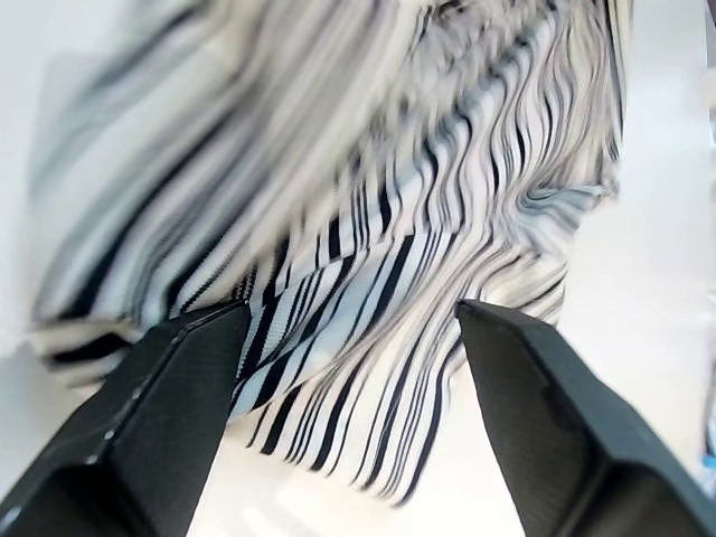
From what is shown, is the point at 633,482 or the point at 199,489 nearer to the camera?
the point at 633,482

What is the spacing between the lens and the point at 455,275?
15.3 cm

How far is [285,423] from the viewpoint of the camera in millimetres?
112

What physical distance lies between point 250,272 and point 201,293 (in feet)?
0.046

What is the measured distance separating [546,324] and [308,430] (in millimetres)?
81

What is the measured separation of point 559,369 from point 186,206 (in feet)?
0.288

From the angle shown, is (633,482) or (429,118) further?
(429,118)

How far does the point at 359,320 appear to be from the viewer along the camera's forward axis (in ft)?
0.380

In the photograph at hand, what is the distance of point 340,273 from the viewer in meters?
0.116

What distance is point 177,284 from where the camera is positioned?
0.084 metres

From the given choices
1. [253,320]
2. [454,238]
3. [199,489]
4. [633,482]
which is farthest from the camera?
[454,238]

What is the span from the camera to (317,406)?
11.8 centimetres

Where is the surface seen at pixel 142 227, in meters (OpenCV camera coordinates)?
(-0.049, -0.014, 0.078)

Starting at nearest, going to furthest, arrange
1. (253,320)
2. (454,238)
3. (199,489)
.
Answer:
1. (199,489)
2. (253,320)
3. (454,238)

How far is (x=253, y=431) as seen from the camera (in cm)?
10.3

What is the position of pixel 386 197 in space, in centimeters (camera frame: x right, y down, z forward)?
(1.1, -3.4, 12.5)

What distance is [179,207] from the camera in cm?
8.1

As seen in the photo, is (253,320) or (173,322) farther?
(253,320)

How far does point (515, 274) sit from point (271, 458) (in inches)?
6.02

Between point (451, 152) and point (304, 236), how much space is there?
8.0 cm

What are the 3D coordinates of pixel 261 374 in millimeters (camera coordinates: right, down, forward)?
(-29, 25, 102)

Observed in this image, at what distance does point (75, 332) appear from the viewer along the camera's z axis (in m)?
0.078
